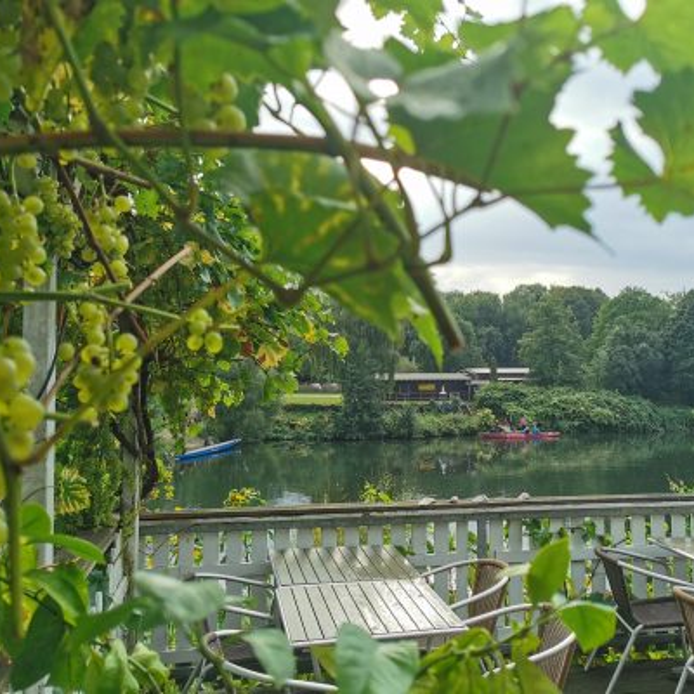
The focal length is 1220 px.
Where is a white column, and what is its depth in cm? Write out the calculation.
Location: (37, 387)
Endpoints: (40, 561), (54, 273)
Apparent span = √((54 − 40)² + (561 − 273)²) = 288 px
Physical span ≈ 107.8 cm
Distance from the camera = focal length × physical span ÷ apparent span = 1220 × 107.8 ÷ 288 = 456.7 cm
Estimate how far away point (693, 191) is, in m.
3.880
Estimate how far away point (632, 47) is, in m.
3.897
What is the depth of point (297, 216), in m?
3.877
